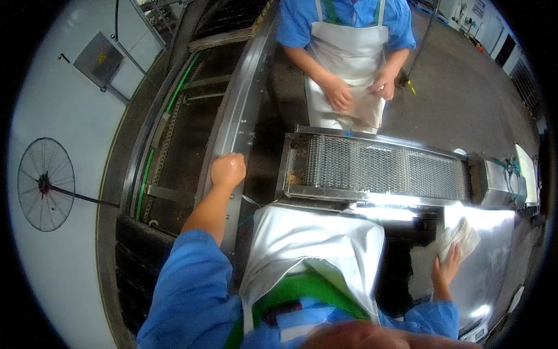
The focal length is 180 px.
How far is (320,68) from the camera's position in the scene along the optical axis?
52.2cm

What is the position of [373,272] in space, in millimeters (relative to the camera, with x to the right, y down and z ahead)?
(305, 313, 450)

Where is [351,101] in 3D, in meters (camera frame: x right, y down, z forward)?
(0.248, -0.246, 0.532)

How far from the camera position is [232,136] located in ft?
1.652

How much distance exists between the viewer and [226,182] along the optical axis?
0.421 m

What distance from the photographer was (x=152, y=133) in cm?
58.2

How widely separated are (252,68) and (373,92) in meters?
0.432

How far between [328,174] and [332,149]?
80mm

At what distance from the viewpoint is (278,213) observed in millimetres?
624

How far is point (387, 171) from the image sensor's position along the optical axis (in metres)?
0.453

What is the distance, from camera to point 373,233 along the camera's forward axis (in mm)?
549

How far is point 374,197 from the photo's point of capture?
0.449 m

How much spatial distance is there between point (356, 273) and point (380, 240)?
17.6 cm

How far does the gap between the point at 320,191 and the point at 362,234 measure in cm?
24.8

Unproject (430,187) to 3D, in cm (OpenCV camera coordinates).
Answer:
(48.3, 4.0, 41.0)

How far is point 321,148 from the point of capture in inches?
20.16
